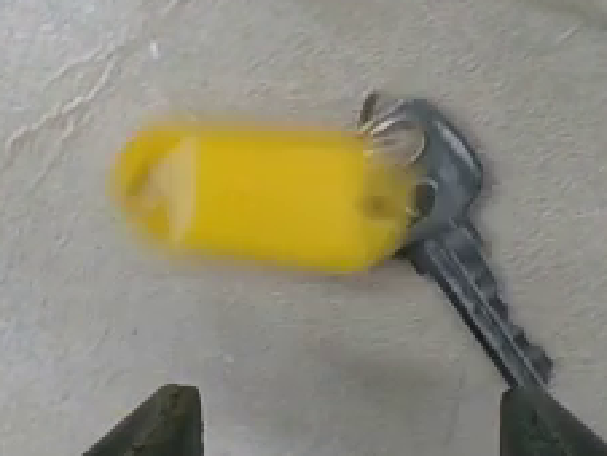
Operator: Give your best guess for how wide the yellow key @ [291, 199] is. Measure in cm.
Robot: The yellow key @ [291, 199]: about 2.1 centimetres.
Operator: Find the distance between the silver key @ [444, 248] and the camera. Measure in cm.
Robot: 17.2 centimetres, roughly.
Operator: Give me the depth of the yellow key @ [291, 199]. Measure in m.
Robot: Depth: 0.164 metres.
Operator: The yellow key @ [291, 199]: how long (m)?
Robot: I'd say 0.050 metres.
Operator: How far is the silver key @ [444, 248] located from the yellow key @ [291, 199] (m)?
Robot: Around 0.027 metres, point to point.
